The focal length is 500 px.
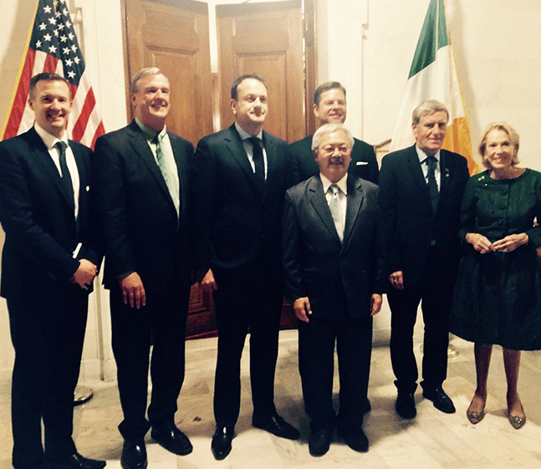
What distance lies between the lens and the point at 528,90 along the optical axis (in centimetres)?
389

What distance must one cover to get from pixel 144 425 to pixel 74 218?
1.01m

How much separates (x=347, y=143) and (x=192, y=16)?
7.08 feet

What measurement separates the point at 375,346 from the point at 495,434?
1373mm

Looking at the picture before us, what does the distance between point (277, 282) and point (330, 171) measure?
57 cm

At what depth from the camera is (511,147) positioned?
7.97 feet

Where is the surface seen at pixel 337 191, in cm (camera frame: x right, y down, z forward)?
(30, -19, 227)

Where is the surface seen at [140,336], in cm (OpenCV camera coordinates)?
(-58, 45, 221)

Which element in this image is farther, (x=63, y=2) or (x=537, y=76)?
(x=537, y=76)

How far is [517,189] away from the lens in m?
2.46

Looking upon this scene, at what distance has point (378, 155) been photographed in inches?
146

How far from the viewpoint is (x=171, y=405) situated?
7.78 ft

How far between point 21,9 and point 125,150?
1.58 metres

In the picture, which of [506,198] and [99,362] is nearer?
[506,198]

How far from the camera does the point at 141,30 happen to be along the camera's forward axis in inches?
136

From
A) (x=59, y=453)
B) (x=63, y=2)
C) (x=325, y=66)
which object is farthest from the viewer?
(x=325, y=66)

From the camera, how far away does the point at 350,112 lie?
11.7ft

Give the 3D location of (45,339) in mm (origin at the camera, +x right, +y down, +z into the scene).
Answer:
(-899, 421, 1984)

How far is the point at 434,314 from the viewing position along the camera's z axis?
266 cm

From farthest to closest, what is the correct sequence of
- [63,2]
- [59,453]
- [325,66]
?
[325,66] → [63,2] → [59,453]

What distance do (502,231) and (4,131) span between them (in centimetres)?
267

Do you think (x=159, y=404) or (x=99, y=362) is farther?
(x=99, y=362)

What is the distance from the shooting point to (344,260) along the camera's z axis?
2.22 meters
